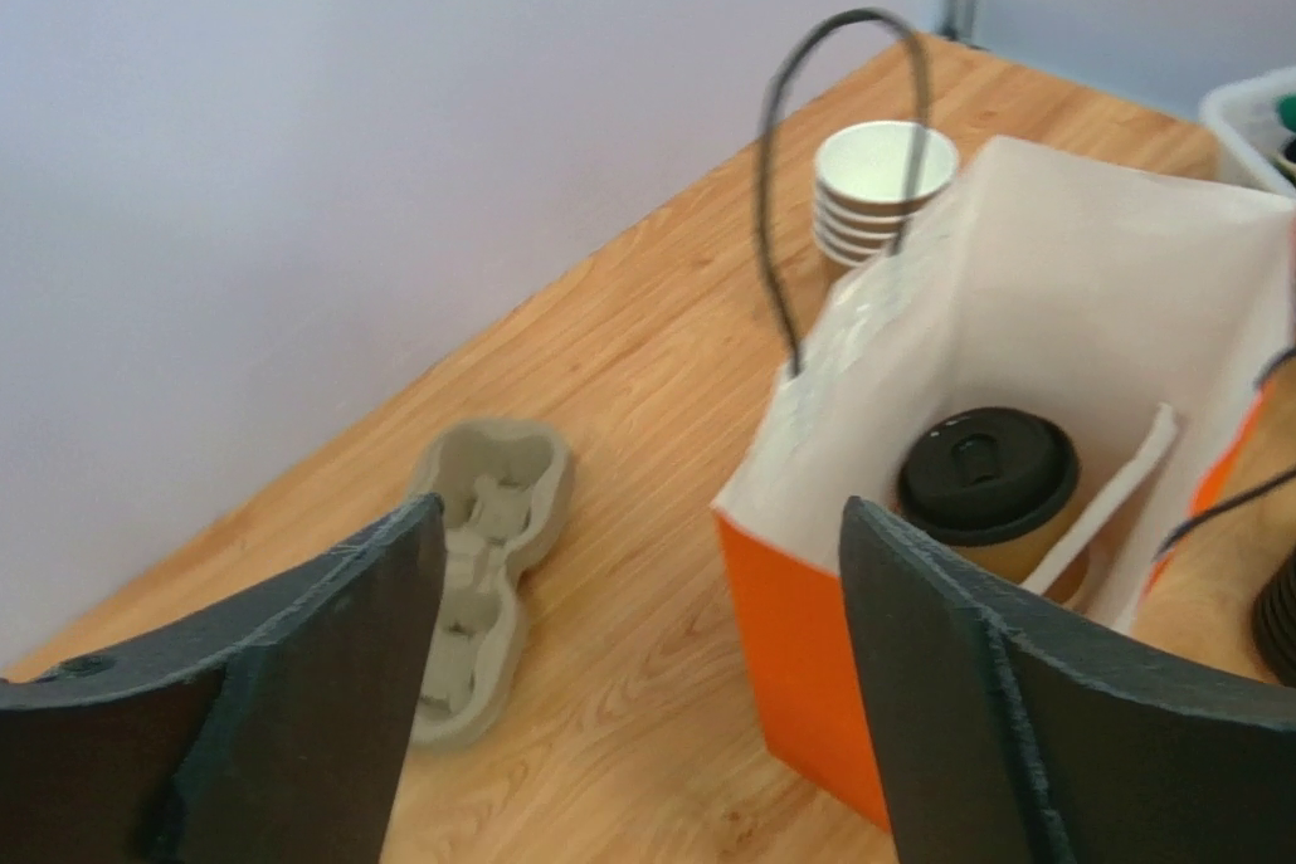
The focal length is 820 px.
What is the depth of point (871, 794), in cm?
39.1
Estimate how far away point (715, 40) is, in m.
0.70
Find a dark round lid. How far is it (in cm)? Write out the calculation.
Position in the image: (989, 472)
Endpoints: (901, 504), (1072, 447)
Apparent size = √((1072 - 901)² + (504 - 447)²) = 180 px
True size ≈ 8.5 cm
Depth = focal length × true size / apparent size = 820 × 8.5 / 180 = 38.7 cm
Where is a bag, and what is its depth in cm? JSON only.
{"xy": [1078, 302], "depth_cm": 36.6}
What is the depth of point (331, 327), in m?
0.61
